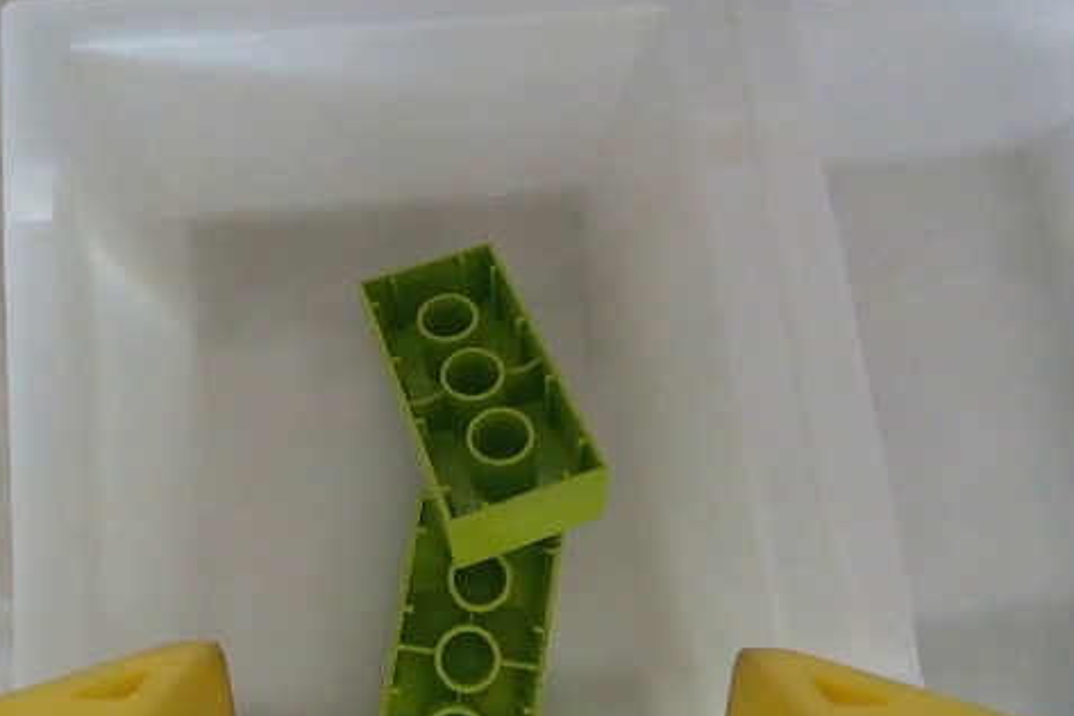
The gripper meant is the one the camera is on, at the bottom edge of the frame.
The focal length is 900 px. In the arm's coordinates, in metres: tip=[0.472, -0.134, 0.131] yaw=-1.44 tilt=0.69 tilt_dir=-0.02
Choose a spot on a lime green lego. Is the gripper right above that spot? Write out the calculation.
Lime green lego: pixel (516, 469)
Where the gripper would land: (422, 632)
Error right in the image ≈ 0.015 m
Error up in the image ≈ 0.031 m
Image right, in the arm's axes = (cos(yaw), sin(yaw)) = (cos(-1.44), sin(-1.44)) = (0.130, -0.991)
Image up, in the arm's axes = (-sin(yaw), cos(yaw)) = (0.991, 0.130)
Move = error right * image right + error up * image up = 0.015 * (0.130, -0.991) + 0.031 * (0.991, 0.130) = (0.033, -0.011) m
Target = tip + move = (0.472, -0.134) + (0.033, -0.011) = (0.505, -0.145) m
Distance to move = sqrt(0.033^2 + (-0.011)^2) = 0.035 m
Lined up (within 0.02 m)? 0.035 >= 0.02, so no
